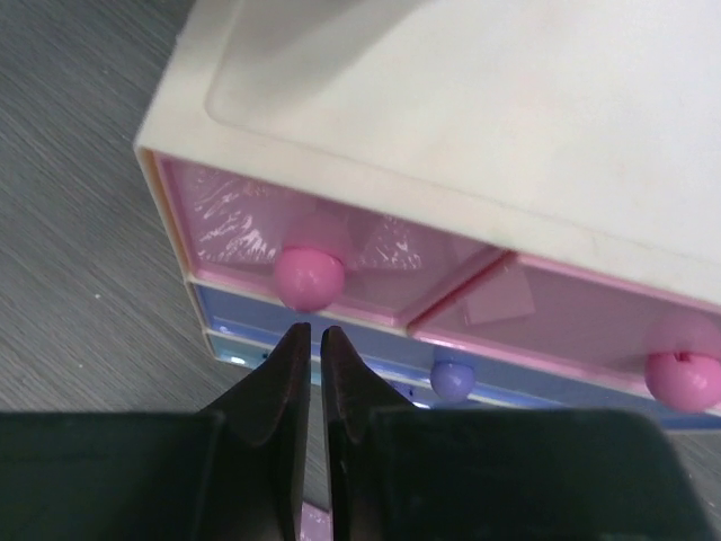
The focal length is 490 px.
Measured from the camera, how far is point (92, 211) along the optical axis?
32.0 centimetres

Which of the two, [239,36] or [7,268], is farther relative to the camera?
[7,268]

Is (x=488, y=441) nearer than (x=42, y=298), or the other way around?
(x=488, y=441)

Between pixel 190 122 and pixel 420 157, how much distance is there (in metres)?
0.049

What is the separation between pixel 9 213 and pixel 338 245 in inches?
11.65

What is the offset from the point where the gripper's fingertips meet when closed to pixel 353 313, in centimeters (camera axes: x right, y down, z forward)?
(1.2, -0.5, 1.5)

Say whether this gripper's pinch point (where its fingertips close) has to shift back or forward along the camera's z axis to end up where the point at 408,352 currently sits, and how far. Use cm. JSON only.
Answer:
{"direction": "forward", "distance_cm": 4.9}

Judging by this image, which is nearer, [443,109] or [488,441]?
[488,441]

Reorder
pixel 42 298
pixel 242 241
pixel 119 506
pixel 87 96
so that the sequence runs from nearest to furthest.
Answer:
pixel 119 506
pixel 242 241
pixel 42 298
pixel 87 96

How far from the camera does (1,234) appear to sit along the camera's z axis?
0.301 metres

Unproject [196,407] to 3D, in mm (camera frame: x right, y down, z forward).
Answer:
(-102, 85, 294)

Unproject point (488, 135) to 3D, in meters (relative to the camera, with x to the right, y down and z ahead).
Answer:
(0.029, -0.031, 0.114)

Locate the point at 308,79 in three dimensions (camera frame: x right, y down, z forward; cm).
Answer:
(-1.2, -4.2, 10.7)

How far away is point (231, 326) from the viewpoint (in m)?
0.216

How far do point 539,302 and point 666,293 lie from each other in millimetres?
28

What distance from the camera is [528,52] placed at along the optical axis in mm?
125

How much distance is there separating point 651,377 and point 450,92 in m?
0.108

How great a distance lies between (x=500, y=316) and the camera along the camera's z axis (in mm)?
141

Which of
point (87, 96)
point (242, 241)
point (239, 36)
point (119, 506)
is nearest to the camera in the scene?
point (119, 506)

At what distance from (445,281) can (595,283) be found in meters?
0.035

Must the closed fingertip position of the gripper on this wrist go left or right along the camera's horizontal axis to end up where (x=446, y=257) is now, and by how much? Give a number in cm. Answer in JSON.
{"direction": "right", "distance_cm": 3.5}

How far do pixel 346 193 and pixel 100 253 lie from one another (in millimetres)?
272

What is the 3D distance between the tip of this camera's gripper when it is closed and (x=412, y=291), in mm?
33

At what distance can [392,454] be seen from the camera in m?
0.040

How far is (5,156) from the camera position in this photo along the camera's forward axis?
319 millimetres

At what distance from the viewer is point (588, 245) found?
0.356ft

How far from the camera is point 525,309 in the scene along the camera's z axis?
0.133m
